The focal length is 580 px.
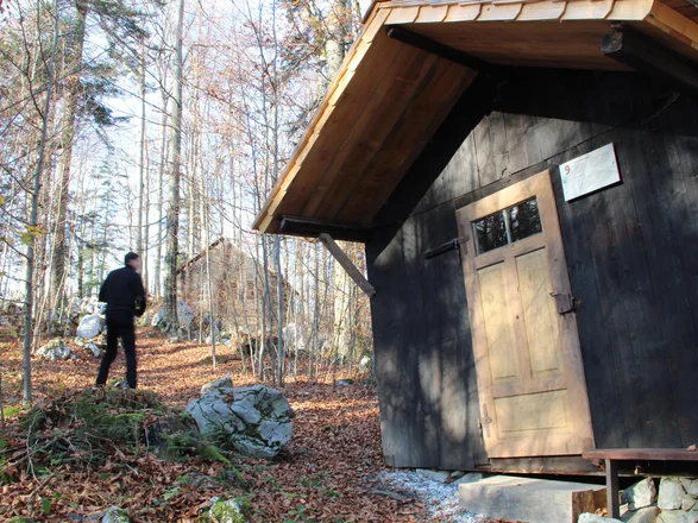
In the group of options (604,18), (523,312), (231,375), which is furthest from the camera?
(231,375)

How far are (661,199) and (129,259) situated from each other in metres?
5.80

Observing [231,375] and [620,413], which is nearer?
[620,413]

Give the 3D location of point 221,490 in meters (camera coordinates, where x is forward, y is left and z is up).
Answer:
(4.48, 0.99, -1.78)

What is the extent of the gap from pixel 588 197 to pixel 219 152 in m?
12.5

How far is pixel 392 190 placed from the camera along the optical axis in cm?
694

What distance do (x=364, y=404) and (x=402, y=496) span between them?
4195mm

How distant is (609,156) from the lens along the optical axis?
4709 millimetres

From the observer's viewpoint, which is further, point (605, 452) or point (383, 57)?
point (383, 57)

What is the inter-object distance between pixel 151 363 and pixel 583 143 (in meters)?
12.4

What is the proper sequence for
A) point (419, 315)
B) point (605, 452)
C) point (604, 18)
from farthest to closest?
point (419, 315) → point (605, 452) → point (604, 18)

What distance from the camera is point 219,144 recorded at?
1536 cm

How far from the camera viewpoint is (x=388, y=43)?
210 inches

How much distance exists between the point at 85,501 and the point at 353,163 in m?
4.19

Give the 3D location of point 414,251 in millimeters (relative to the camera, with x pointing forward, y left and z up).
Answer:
(6597, -744, 115)

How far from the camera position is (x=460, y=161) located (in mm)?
6157

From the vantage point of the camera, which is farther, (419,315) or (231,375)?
(231,375)

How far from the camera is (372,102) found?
19.4 ft

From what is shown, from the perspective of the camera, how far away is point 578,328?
4.86 m

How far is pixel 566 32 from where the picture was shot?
415cm

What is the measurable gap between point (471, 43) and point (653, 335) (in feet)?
9.55

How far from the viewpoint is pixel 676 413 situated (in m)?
4.16

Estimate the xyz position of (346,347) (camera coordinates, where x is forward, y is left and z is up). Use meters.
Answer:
(13.30, 0.06, -1.98)
